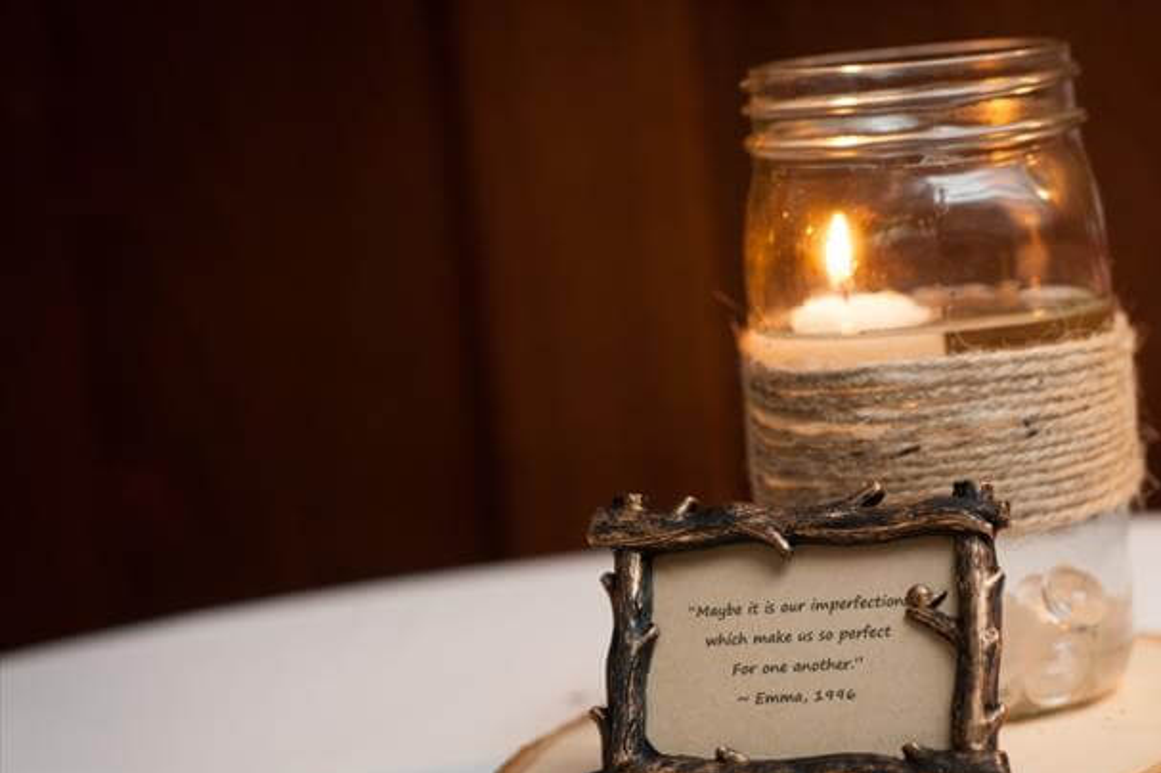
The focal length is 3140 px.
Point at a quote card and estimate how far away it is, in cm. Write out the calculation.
Location: (800, 649)
Endpoints: (651, 661), (941, 641)
Span in pixels = sqrt((941 - 651)**2 + (661 - 641)**2) = 291 px
Actual span ~ 6.9 cm
Distance = focal length * actual span / span in pixels = 3140 * 6.9 / 291 = 74.5 cm
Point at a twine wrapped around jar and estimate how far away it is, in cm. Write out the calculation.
Location: (957, 427)
Endpoints: (746, 431), (1137, 423)
Span in pixels = sqrt((1137 - 746)**2 + (431 - 423)**2) = 391 px
Actual span ~ 10.0 cm
Distance = focal length * actual span / span in pixels = 3140 * 10.0 / 391 = 80.3 cm
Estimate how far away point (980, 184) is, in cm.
82.0
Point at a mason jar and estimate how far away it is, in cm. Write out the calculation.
Location: (951, 326)
Endpoints: (854, 56), (1083, 699)
Span in pixels = sqrt((1083 - 854)**2 + (699 - 56)**2) = 683 px
Actual span ~ 17.8 cm
Distance = focal length * actual span / span in pixels = 3140 * 17.8 / 683 = 81.8 cm
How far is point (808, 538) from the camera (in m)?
0.747
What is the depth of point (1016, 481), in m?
0.803
